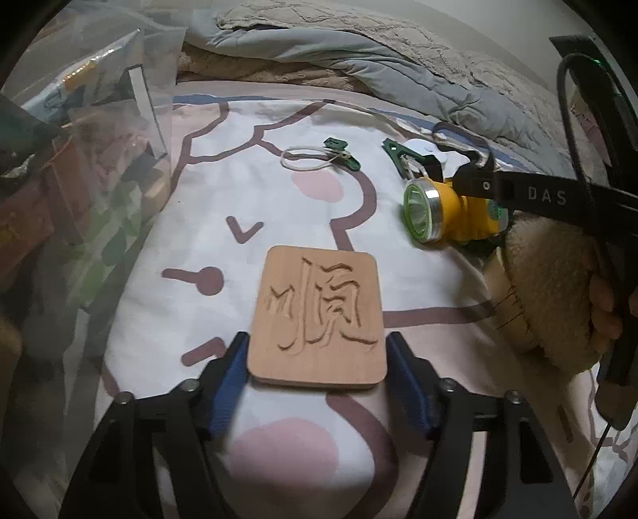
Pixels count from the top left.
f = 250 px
[request] Where in the image do you see a wooden plaque, and how far from the camera (in cm)? Return JSON.
[reply] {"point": [319, 315], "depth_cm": 11.3}
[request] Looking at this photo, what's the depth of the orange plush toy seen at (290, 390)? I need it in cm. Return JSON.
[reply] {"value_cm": null}
[request] Is a grey quilt visible? Return JSON.
[reply] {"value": true}
[request] What depth does the camera see point (255, 236) at? I need it in cm. Return JSON.
[reply] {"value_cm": 15.8}
[request] Depth to the green clip seen at (343, 154), please. I need it in cm. Return JSON.
[reply] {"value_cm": 21.1}
[request] Where in the image can you see the cartoon-print sheet? Return JSON.
[reply] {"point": [278, 208]}
